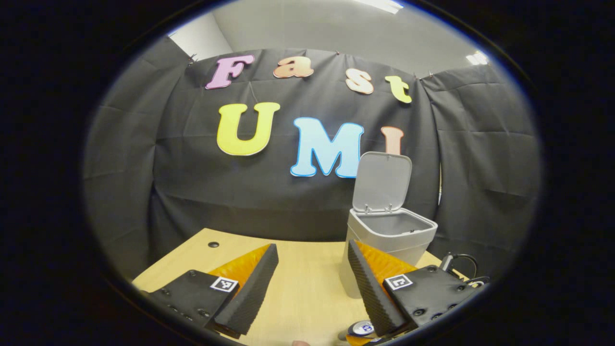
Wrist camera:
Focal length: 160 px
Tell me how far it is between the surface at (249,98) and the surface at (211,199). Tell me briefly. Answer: Best guess: 64.4 centimetres.
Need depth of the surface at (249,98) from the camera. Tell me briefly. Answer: Its depth is about 67.9 centimetres.
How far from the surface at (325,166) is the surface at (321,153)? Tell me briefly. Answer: About 7.4 centimetres.
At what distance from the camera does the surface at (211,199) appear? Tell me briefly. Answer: Looks like 70.5 centimetres.
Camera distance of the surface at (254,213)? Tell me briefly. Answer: Approximately 73.0 centimetres.
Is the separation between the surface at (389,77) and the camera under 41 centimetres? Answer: No
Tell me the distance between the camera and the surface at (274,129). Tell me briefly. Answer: About 69.9 centimetres.
